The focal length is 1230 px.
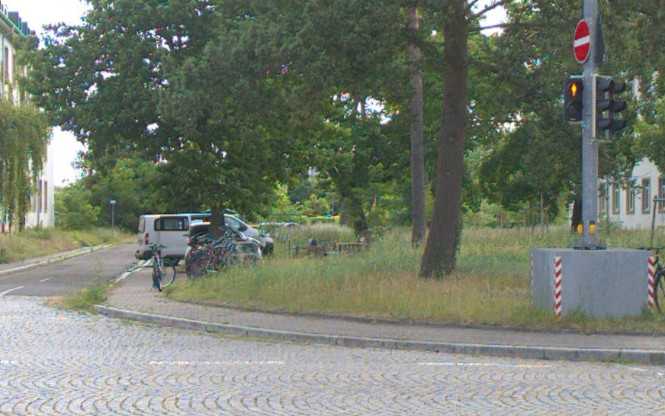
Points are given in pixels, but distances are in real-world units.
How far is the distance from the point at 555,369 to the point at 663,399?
2.44m

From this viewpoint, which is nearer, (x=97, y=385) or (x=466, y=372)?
(x=97, y=385)

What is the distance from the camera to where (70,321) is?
20.2 metres

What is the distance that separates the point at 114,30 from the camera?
115 feet

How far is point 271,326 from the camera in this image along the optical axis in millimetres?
18475

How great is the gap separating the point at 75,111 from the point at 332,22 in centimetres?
1648

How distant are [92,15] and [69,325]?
17.6 meters

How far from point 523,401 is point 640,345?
18.1 feet

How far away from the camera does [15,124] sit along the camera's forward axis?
4675 cm

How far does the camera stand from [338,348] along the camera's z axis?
16.0 metres

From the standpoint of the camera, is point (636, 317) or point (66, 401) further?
point (636, 317)

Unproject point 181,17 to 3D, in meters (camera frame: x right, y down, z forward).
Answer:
(-4.21, -5.03, 34.14)

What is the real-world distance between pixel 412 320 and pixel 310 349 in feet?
10.7

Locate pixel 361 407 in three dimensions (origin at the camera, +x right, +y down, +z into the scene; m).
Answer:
(0.23, 1.55, 10.09)

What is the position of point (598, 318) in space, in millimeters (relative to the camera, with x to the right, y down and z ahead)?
(3722, 1485, 17351)

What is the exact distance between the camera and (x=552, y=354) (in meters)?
15.4

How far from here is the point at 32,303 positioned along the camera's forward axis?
24.3m

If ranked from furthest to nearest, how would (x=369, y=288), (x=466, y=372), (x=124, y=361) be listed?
(x=369, y=288) → (x=124, y=361) → (x=466, y=372)

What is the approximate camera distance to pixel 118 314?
2137cm

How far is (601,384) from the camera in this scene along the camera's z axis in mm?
11533

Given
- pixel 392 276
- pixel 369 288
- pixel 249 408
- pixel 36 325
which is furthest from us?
pixel 392 276

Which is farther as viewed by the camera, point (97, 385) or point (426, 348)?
point (426, 348)

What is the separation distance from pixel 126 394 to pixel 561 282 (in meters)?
8.28
